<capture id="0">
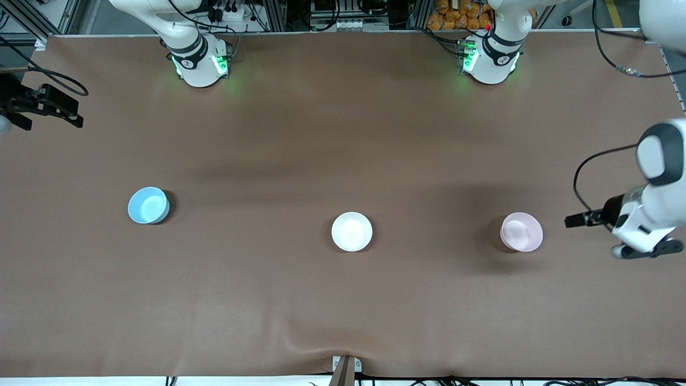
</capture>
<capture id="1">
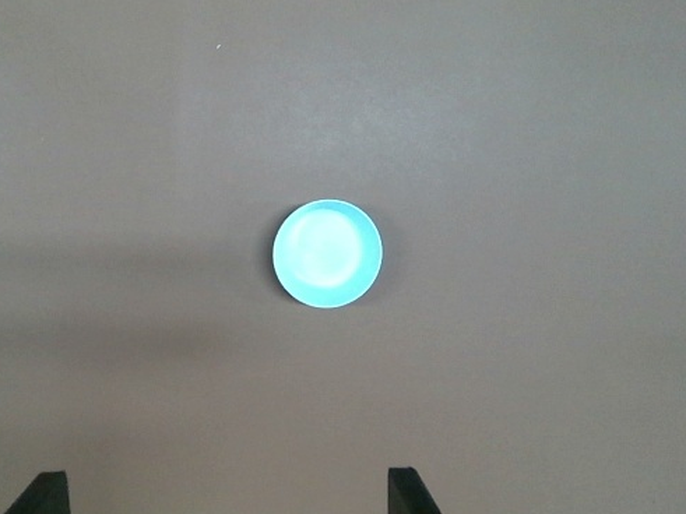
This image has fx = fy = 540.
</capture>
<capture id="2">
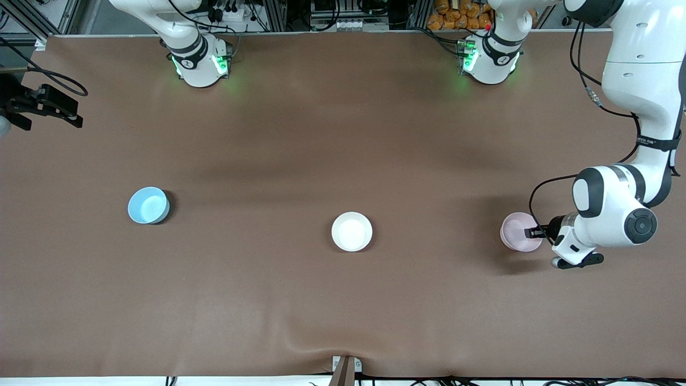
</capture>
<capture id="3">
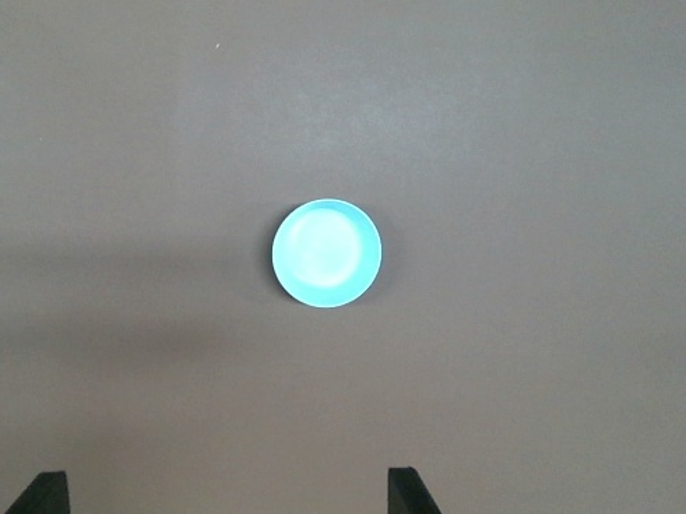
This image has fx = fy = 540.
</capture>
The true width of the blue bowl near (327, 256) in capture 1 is 13 cm.
